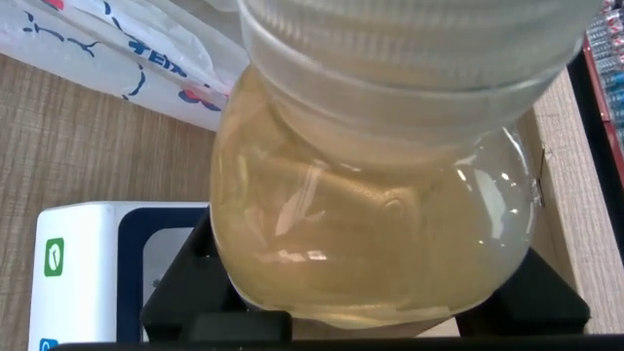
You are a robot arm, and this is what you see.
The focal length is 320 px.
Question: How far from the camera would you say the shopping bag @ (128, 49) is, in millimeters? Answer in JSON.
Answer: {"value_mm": 175}

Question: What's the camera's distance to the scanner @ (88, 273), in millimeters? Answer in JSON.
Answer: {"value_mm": 144}

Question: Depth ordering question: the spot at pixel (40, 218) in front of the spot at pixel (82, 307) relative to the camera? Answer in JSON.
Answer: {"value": false}

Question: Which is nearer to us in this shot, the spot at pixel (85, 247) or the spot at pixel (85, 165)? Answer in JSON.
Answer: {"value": "spot at pixel (85, 247)"}

